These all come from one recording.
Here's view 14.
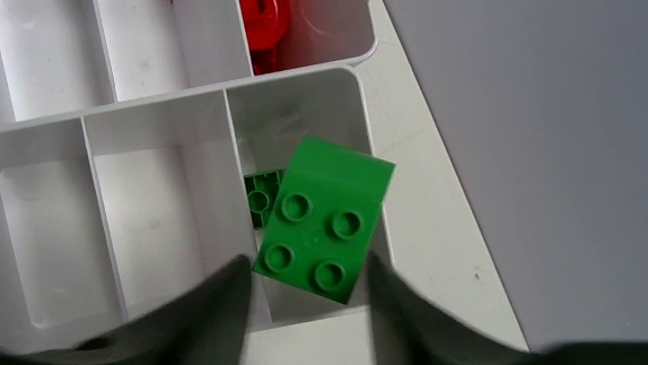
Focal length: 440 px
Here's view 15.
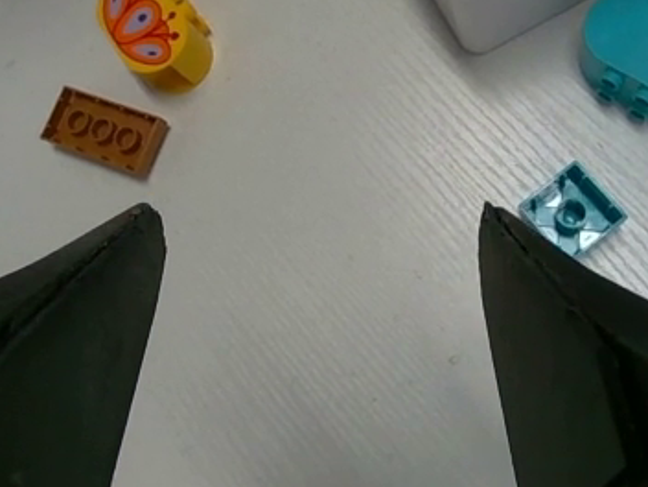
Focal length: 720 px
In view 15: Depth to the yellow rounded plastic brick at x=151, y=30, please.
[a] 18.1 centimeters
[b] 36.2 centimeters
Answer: [b] 36.2 centimeters
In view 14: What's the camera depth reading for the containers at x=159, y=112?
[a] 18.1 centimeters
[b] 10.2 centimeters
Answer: [a] 18.1 centimeters
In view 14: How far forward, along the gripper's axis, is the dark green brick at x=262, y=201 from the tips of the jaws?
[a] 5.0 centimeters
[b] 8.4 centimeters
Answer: [b] 8.4 centimeters
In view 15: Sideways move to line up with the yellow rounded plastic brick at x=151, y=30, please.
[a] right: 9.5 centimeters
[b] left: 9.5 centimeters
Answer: [b] left: 9.5 centimeters
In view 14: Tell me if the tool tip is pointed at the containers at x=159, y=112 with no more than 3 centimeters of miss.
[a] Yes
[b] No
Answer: [b] No
